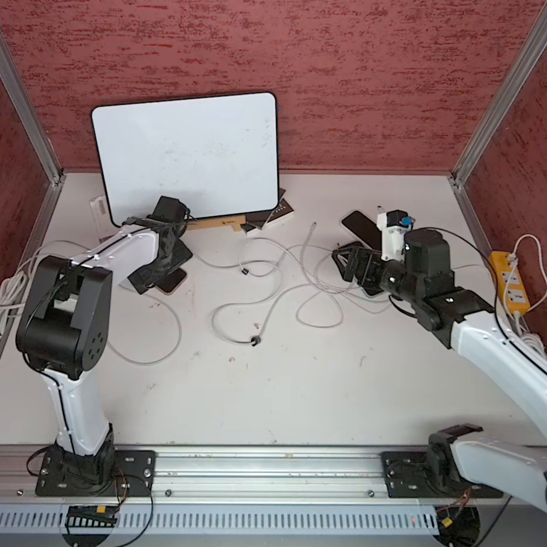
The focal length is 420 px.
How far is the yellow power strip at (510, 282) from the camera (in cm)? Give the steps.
True size ≈ 15.8 cm
Edges: (498, 250), (521, 313)
Size in pixels = √((521 − 498)² + (313 − 250)²) = 67 px
Distance = focal length × true size / size in pixels = 420 × 15.8 / 67 = 99.0 cm
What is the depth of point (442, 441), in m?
0.661
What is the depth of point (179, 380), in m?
0.871
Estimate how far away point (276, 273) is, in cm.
101.4
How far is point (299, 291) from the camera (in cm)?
99.9
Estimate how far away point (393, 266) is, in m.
0.736
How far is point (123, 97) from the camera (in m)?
1.069
